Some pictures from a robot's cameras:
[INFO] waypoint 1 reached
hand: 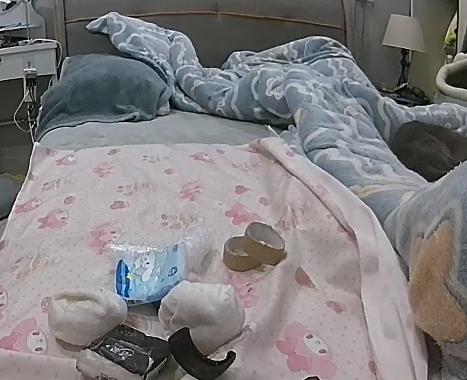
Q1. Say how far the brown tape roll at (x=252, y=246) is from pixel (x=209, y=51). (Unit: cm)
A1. 163.7

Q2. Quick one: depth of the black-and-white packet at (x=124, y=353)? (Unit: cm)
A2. 27.0

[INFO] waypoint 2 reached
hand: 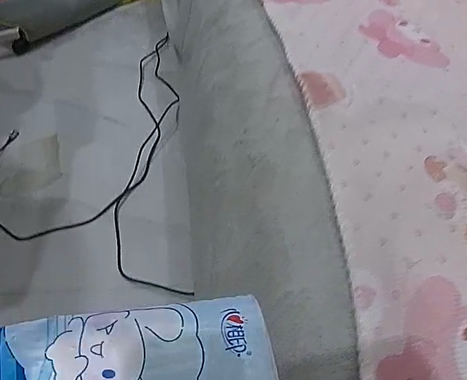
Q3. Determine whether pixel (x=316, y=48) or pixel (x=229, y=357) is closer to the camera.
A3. pixel (x=229, y=357)

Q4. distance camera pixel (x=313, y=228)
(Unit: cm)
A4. 17.5

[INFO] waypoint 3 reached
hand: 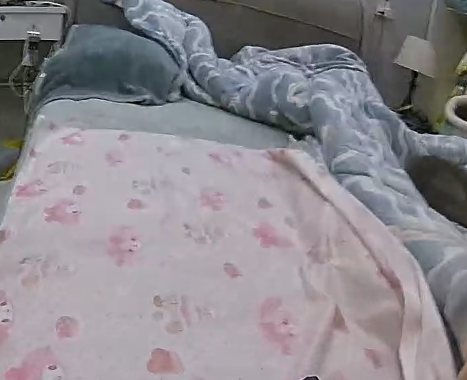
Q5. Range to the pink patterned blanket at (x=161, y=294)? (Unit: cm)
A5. 39.4

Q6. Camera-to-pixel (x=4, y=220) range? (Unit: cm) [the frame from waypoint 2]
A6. 65.5

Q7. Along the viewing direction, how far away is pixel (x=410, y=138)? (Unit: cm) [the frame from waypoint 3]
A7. 104.2

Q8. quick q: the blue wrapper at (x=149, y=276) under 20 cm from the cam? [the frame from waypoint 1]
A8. No

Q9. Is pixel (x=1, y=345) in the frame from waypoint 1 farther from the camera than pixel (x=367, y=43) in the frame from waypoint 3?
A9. No

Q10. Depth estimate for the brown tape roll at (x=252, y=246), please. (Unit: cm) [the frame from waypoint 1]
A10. 46.2

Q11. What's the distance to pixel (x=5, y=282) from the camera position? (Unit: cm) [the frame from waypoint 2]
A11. 57.9

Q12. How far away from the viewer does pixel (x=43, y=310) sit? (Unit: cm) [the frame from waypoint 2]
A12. 55.7

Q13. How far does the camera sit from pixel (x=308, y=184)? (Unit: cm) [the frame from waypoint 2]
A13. 18.7

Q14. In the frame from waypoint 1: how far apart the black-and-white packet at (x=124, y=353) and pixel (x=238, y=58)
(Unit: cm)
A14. 174.4

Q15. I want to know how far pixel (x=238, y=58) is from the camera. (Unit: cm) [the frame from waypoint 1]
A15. 186.2

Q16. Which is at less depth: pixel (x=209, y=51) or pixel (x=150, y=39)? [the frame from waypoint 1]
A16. pixel (x=150, y=39)

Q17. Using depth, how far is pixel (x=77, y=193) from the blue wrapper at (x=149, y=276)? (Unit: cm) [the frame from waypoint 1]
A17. 31.7

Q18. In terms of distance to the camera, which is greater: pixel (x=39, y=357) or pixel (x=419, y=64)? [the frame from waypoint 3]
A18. pixel (x=419, y=64)

